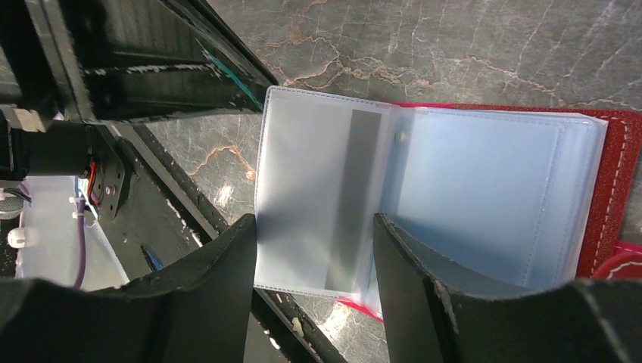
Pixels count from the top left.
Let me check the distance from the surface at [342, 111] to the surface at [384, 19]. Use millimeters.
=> 55 mm.
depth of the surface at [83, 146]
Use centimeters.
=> 35.7 cm.
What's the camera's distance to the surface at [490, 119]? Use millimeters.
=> 123 mm.
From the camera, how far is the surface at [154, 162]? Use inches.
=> 12.3 in.
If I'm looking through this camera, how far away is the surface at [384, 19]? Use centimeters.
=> 15.6 cm.
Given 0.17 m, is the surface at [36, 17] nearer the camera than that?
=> Yes.
